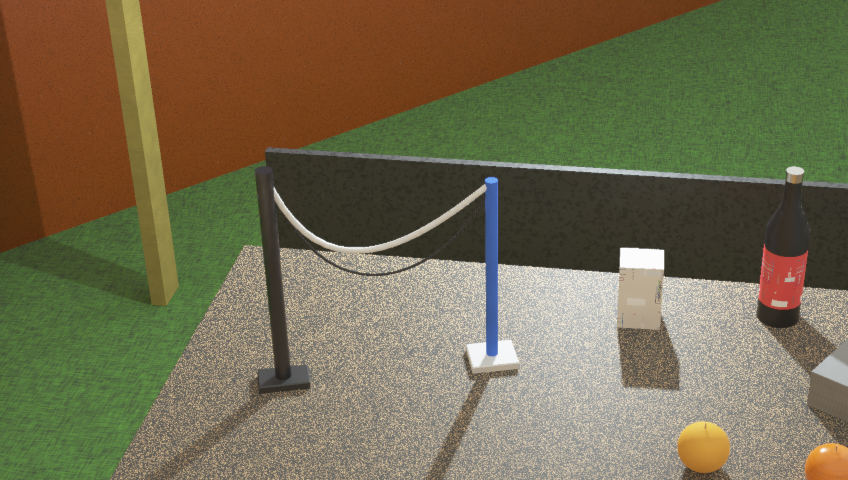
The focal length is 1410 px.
Distance between point (680,273) and the box at (640,288) please
[A] 0.46 m [B] 0.21 m
Answer:
A
How far away from the viewer does the box at (640,288) sit?
[A] 2.50 m [B] 3.65 m
Answer:
A
How much farther from the viewer is point (680,273) than point (623,275)?
[A] 0.31 m [B] 0.44 m
Answer:
B
I wonder if point (88,295) is further away from the camera than the bottle at (784,257).
[A] No [B] Yes
Answer:
B
Measure how far point (518,168) and the bottle at (784,257) are from each other.
[A] 1.27 m [B] 0.63 m
Answer:
B
As seen in the photo, which lies farther from the camera: point (271,283) or point (518,168)?
[A] point (518,168) [B] point (271,283)
Answer:
A
Where along the depth axis is point (638,319), counting from the camera?
[A] 0.55 m [B] 1.18 m [C] 2.53 m [D] 5.45 m
Answer:
C
What is the distance between the camera and point (638,294)?
[A] 2.51 m [B] 0.87 m [C] 4.27 m [D] 1.47 m
Answer:
A
